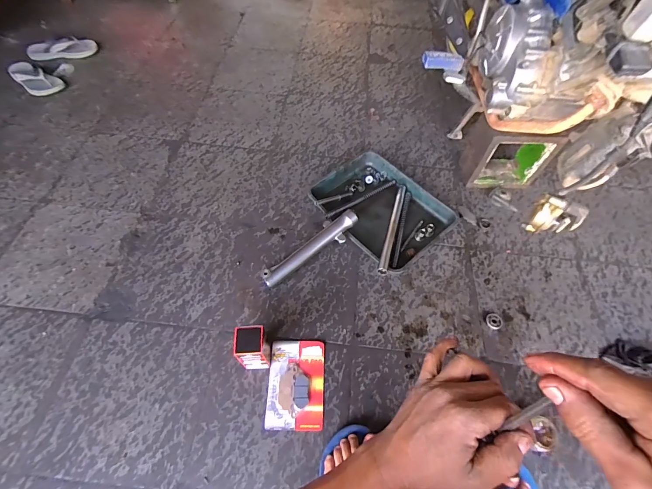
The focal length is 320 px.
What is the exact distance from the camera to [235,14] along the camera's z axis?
4.767ft

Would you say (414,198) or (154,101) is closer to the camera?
(414,198)

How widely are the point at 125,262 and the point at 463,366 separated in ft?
2.63

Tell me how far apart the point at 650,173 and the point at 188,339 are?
1.46 meters

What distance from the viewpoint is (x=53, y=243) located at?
32.33 inches

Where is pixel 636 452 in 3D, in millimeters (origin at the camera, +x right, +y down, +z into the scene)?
(172, 115, 179)

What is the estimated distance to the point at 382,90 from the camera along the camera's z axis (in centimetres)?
121.7

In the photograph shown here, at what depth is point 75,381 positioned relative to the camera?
67.7cm

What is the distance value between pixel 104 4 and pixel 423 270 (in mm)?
1796

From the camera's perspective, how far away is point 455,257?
33.78 inches

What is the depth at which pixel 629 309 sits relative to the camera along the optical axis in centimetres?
79.4

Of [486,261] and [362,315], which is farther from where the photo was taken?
[486,261]

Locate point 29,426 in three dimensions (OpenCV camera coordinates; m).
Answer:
(-0.582, 0.358, 0.637)

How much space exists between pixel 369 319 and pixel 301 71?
3.290ft

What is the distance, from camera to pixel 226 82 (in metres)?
1.21

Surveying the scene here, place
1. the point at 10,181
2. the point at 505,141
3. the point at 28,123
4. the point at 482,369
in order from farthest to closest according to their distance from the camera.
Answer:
the point at 28,123 > the point at 10,181 > the point at 505,141 > the point at 482,369

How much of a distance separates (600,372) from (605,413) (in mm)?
25

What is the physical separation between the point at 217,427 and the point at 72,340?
37.8 cm

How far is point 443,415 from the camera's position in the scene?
0.28 meters

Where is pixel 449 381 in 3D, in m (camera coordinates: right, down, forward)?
(0.117, 0.130, 0.306)

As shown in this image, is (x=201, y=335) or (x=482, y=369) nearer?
(x=482, y=369)

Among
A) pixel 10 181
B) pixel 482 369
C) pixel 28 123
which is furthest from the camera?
pixel 28 123

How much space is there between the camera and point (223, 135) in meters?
1.05
